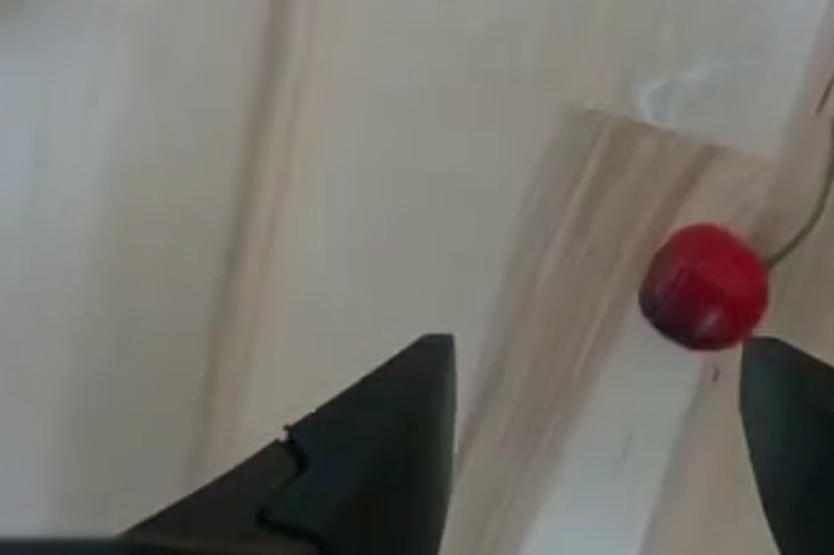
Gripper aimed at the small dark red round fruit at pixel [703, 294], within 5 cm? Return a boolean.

true

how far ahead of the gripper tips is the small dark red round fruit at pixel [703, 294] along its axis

The small dark red round fruit at pixel [703, 294] is 3.8 cm ahead.

